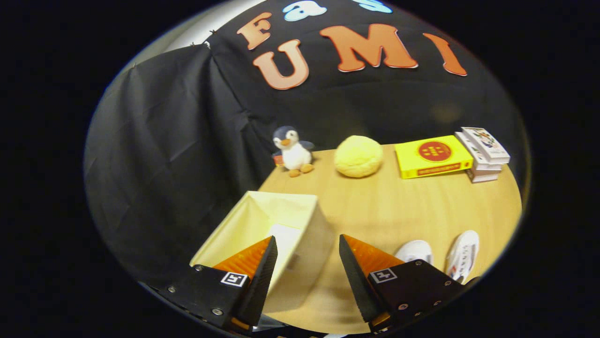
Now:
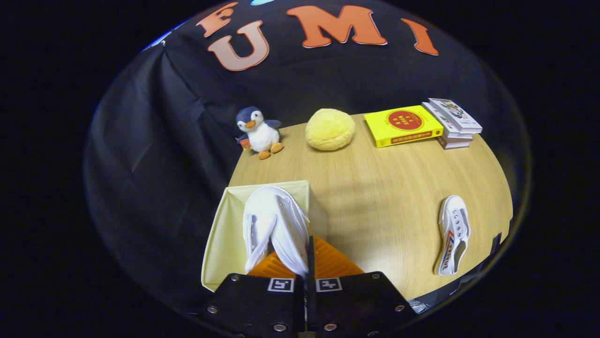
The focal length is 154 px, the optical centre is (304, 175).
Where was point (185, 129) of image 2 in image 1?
[227, 137]
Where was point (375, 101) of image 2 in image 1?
[407, 131]
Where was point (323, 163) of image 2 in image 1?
[346, 189]
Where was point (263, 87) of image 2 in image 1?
[304, 109]
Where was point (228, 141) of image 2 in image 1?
[266, 155]
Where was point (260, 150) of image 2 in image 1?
[291, 168]
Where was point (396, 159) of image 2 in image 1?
[419, 191]
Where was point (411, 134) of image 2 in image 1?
[439, 166]
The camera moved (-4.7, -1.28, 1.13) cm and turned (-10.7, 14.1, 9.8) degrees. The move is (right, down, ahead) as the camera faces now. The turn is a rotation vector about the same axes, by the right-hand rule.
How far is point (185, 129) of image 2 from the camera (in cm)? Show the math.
In image 1: (227, 137)
Lens distortion: too large to triangulate
Depth ≈ 62.3 cm
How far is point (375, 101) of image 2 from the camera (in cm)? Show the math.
In image 1: (407, 131)
Lens distortion: too large to triangulate
Depth ≈ 55.6 cm
